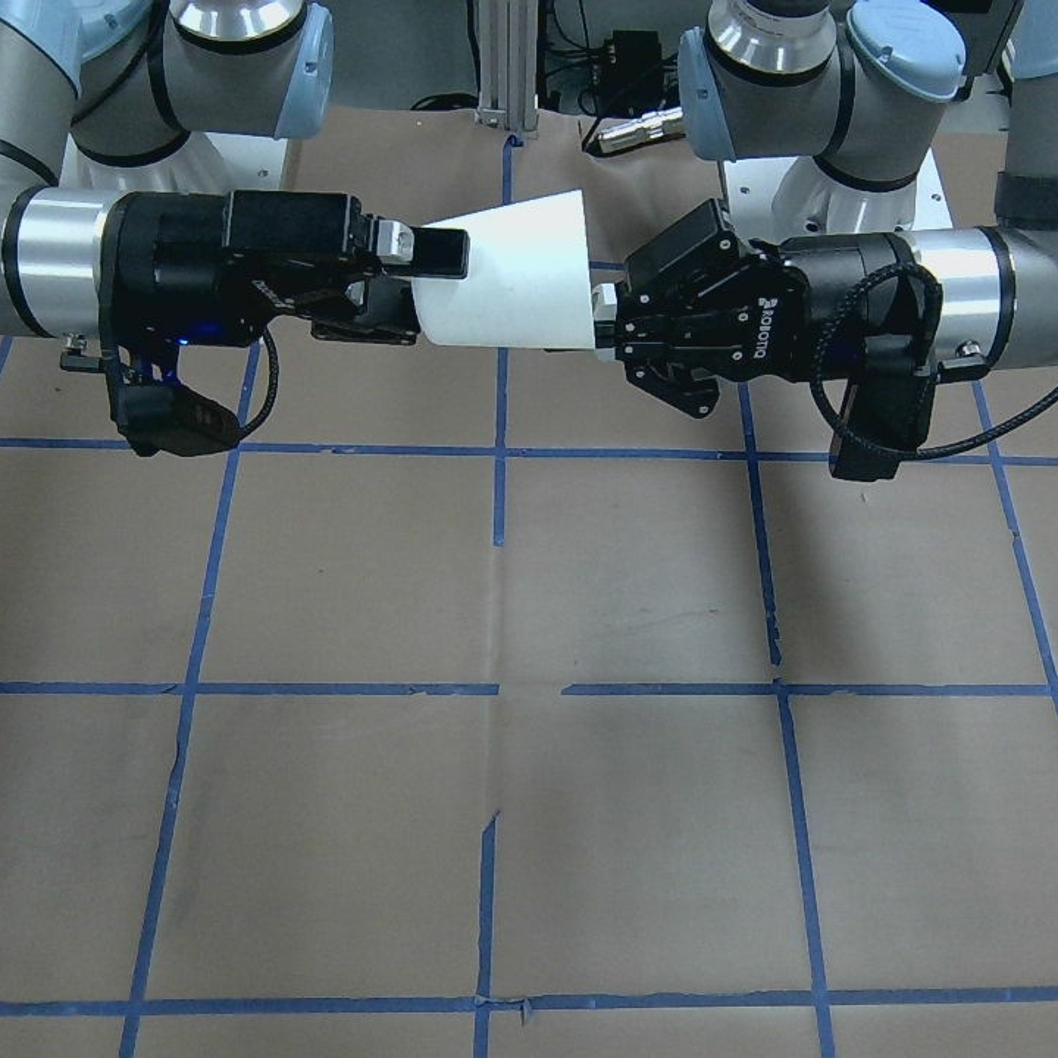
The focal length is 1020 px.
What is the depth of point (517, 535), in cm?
92.5
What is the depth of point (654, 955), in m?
0.753
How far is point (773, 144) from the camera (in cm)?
96.4
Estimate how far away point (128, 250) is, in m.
0.504
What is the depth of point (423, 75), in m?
2.280
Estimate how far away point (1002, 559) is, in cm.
93.9
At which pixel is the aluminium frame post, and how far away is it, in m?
(506, 30), 1.092 m
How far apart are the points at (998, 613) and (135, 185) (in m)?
0.918
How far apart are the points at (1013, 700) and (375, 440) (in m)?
0.615
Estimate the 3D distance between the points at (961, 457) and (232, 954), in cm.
76.7
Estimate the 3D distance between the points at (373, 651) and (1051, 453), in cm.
67.0
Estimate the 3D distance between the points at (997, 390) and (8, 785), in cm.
96.1
